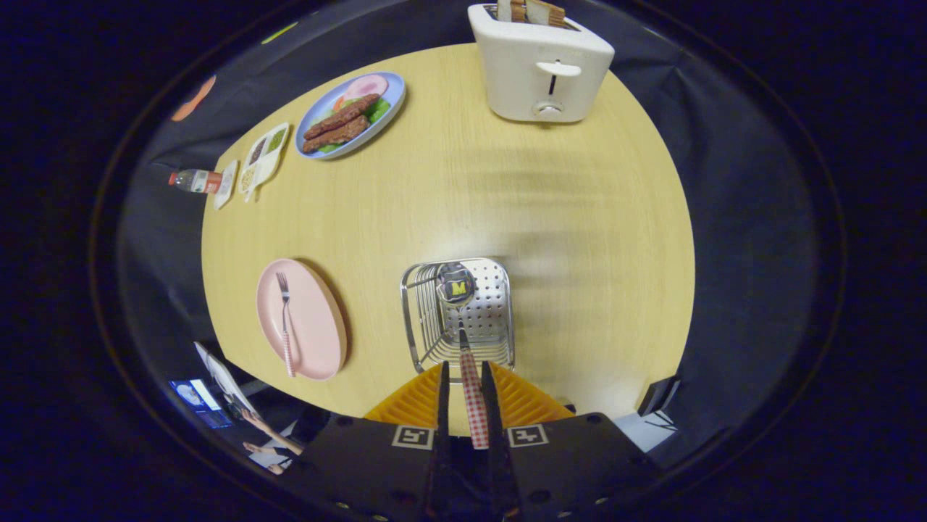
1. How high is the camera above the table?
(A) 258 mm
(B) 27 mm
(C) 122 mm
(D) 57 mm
A
